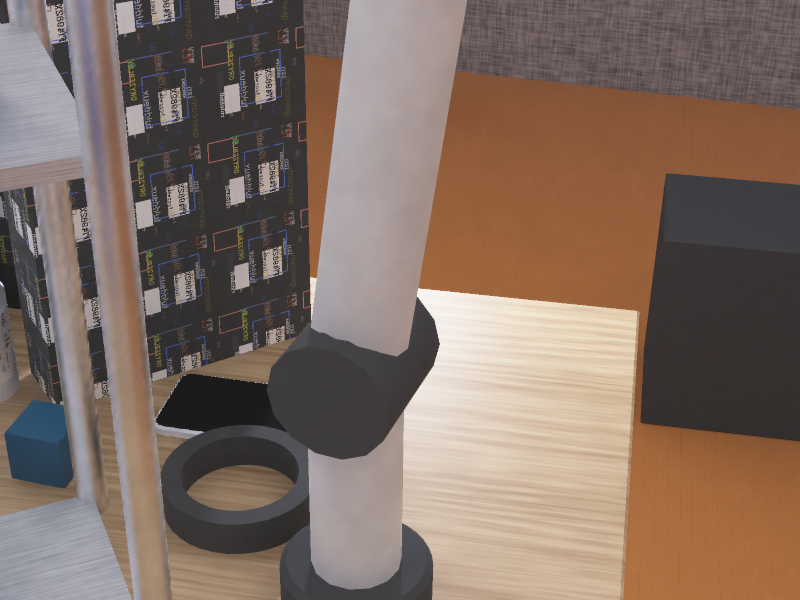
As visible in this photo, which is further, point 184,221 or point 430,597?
point 184,221

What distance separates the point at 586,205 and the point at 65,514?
1962 mm

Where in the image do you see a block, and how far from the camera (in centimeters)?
(40,445), 90.0 centimeters

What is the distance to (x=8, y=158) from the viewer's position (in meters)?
0.589

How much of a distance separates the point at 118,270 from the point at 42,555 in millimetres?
301

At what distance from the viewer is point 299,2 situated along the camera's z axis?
36.95 inches

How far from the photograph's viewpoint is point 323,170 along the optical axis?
2842 millimetres

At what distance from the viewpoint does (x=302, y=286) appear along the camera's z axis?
1.054m

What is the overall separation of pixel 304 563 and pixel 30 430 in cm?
22.1

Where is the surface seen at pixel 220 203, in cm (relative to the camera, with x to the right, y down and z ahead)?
(-12.7, -6.8, 98.0)

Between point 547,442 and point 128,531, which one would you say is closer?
point 128,531

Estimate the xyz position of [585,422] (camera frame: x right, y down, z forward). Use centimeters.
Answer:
(13.2, 8.7, 98.5)

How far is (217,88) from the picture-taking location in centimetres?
93.6

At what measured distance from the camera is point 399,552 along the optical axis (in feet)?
2.620

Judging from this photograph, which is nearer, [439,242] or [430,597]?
[430,597]

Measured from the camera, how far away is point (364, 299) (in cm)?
68.4

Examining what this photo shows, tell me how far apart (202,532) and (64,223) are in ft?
0.698

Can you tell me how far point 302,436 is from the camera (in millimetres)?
728
